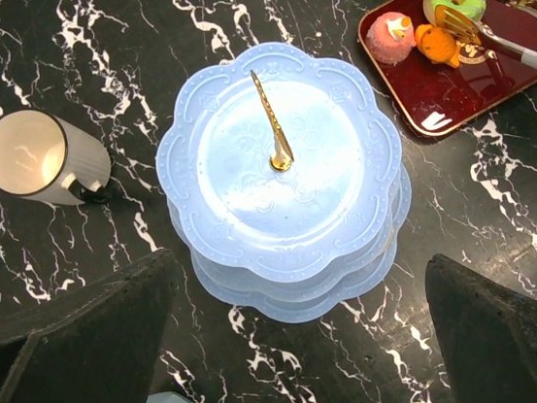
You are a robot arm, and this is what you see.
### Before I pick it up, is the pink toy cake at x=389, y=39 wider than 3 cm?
Yep

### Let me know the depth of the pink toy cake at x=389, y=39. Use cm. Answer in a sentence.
In this image, the depth of the pink toy cake at x=389, y=39 is roughly 47 cm.

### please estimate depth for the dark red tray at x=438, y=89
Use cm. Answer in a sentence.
From where the picture was taken, the dark red tray at x=438, y=89 is about 49 cm away.

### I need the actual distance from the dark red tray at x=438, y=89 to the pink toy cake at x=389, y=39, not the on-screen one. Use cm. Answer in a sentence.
distance from the dark red tray at x=438, y=89 to the pink toy cake at x=389, y=39 is roughly 8 cm

